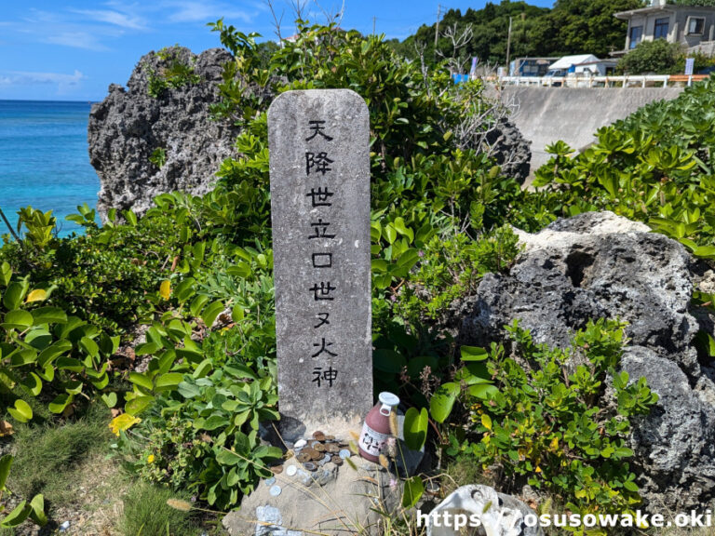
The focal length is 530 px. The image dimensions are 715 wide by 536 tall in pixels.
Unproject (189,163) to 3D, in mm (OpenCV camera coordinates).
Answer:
(-1983, -1234, 6097)

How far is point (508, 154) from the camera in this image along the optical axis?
5.83 meters

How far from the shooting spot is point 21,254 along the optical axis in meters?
3.61

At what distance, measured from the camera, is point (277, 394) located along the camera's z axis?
9.47ft

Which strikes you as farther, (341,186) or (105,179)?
(105,179)

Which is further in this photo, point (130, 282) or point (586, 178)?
point (586, 178)

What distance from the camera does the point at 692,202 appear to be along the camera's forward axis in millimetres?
4328

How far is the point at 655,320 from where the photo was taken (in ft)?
9.62

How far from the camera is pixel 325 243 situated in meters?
2.65

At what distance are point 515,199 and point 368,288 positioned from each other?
2.61 m

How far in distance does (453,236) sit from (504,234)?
2.15ft

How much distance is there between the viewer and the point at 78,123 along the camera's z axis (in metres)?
74.1

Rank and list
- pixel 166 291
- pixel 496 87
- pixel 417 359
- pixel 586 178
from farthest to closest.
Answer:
pixel 496 87 → pixel 586 178 → pixel 166 291 → pixel 417 359

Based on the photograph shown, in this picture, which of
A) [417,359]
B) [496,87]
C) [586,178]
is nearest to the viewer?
[417,359]

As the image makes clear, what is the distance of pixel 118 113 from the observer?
6.18m

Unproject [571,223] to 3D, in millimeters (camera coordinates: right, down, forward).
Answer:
(1544, -322, 3972)

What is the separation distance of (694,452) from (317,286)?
1.91 metres

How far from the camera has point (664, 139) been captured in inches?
209

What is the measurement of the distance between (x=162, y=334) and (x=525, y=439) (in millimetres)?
2217

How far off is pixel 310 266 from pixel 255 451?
3.16 ft

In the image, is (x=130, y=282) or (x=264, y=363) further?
(x=130, y=282)

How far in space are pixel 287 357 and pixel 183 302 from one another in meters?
1.47

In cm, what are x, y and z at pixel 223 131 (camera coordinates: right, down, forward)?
(-152, -155, 590)
